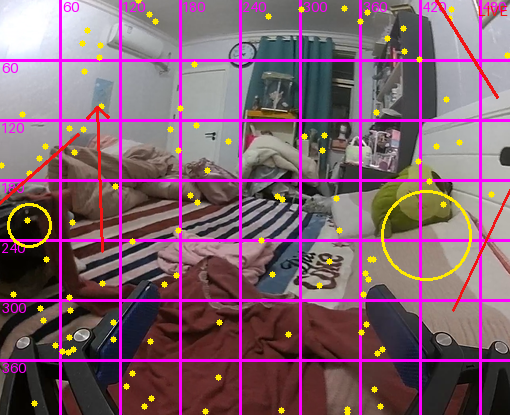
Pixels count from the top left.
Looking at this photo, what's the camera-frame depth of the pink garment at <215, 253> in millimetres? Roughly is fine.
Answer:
570mm
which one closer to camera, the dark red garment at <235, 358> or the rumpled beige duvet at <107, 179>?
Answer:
the dark red garment
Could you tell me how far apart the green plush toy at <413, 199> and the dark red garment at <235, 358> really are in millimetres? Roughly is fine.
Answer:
646mm
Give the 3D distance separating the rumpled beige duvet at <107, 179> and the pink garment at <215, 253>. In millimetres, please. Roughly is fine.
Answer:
634mm
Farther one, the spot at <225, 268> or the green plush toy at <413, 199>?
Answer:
the green plush toy at <413, 199>
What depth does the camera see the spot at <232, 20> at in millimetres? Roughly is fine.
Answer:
2566mm
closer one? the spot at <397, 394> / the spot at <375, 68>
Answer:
the spot at <397, 394>
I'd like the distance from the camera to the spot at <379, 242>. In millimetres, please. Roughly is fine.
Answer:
607mm
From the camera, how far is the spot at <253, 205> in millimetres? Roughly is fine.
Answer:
1284mm
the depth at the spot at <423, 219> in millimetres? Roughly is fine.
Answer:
611mm
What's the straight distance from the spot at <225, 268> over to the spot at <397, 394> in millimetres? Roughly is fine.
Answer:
402mm
